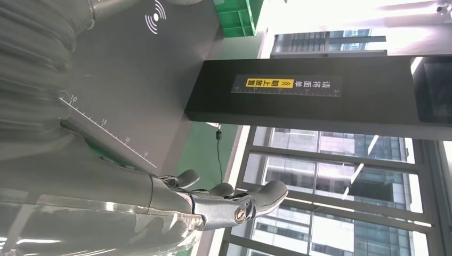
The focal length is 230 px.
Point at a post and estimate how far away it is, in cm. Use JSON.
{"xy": [304, 91], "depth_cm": 45.0}
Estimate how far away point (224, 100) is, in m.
0.493
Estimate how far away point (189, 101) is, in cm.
51.4
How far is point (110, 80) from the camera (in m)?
0.319
